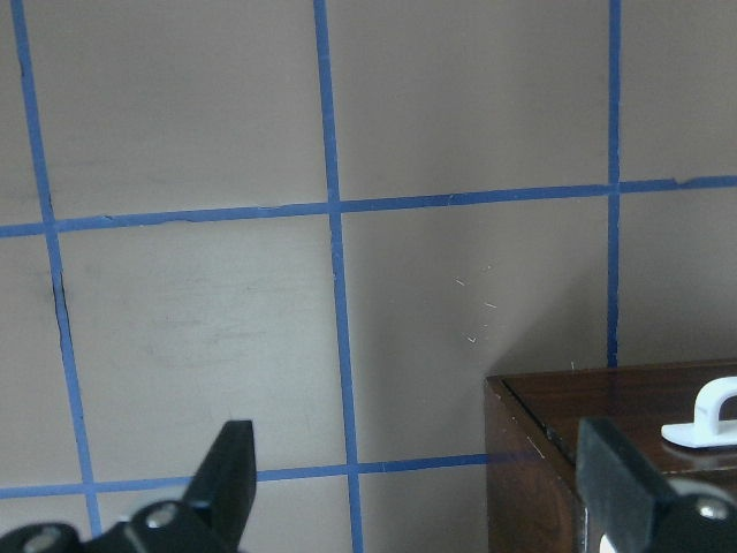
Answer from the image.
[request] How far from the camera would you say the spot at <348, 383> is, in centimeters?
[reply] 47.0
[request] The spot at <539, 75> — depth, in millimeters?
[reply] 447
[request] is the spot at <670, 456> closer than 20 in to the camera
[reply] Yes
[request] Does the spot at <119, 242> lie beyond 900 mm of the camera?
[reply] No
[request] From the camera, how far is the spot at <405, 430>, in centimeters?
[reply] 47.5
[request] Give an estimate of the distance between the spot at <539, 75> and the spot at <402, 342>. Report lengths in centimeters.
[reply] 25.5
